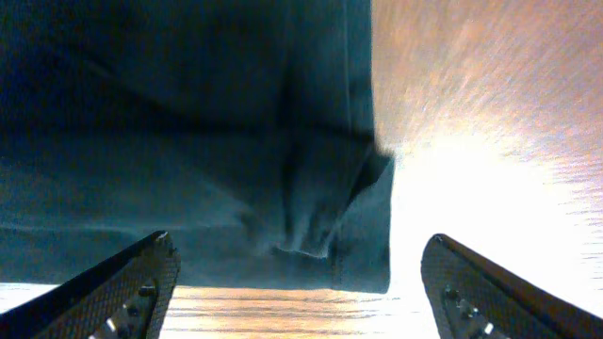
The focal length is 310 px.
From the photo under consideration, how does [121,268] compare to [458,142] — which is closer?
[121,268]

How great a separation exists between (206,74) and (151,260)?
75 millimetres

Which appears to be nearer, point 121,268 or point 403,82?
point 121,268

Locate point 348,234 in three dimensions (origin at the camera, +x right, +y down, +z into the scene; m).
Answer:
(0.022, 0.030, 0.138)

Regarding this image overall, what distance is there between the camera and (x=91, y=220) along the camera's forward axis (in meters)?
0.144

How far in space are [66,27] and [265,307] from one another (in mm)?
150

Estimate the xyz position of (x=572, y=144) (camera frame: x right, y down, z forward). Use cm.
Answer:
(11.0, -1.0, 12.2)

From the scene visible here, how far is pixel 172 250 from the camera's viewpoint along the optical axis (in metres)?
0.096

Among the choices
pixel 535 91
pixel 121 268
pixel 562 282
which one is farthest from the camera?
pixel 562 282

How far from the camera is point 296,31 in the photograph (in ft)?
0.381

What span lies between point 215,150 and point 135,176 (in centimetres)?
3.9

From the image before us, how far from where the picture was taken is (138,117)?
12.9 centimetres

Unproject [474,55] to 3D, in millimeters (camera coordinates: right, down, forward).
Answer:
(67, -43, 115)

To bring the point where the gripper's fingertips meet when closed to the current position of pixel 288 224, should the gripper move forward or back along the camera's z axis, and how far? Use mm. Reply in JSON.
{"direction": "forward", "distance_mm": 41}

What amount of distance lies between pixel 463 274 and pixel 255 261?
9.6cm

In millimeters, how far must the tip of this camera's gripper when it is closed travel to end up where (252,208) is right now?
48

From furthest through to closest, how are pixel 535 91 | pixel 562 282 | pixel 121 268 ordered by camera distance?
pixel 562 282 > pixel 535 91 > pixel 121 268

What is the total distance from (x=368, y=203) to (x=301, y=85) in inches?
2.28

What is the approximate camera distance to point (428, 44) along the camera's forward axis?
0.377 ft

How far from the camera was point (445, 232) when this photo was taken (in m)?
0.136

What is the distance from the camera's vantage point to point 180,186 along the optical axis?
0.444 feet

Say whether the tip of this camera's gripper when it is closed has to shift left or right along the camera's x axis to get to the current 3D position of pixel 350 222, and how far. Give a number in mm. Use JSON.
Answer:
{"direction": "right", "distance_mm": 23}

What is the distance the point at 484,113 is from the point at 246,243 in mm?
116

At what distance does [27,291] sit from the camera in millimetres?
160

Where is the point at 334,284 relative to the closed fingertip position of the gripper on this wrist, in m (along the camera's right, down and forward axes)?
(0.018, 0.021, 0.052)

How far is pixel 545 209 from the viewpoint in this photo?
130mm

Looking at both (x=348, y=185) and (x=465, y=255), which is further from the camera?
(x=348, y=185)
